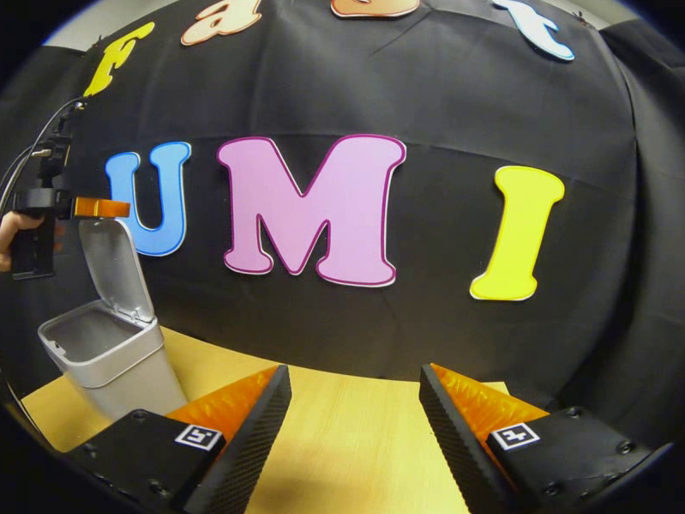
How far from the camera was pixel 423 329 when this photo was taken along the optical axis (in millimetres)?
546

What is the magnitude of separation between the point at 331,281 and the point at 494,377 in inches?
20.41

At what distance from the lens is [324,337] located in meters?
0.61

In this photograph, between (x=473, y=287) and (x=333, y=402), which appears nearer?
(x=473, y=287)

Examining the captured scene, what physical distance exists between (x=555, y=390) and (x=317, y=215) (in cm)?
90.3

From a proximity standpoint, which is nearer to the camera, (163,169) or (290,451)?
(290,451)

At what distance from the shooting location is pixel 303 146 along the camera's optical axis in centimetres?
44.1

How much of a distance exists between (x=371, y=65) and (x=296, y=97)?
0.505 ft

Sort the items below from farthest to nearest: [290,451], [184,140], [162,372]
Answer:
[184,140] > [290,451] > [162,372]

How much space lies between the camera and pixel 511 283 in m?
0.47

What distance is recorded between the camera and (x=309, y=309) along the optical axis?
0.58 m

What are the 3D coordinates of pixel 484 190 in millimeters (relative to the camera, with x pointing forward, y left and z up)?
(417, -248, 132)

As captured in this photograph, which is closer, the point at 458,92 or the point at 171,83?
the point at 458,92

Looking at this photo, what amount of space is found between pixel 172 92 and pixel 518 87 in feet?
2.45

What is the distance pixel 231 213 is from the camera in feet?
1.67

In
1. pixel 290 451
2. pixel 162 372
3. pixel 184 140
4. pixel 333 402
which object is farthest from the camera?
pixel 333 402

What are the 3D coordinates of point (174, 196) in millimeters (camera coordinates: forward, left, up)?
(517, 380, 152)

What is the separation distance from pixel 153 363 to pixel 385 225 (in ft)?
1.60

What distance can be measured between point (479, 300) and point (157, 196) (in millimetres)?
765

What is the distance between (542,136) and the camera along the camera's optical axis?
35.8 centimetres

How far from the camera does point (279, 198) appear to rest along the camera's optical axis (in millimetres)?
480

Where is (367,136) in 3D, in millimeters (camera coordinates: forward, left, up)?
(417, -41, 231)

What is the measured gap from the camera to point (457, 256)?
0.47 m
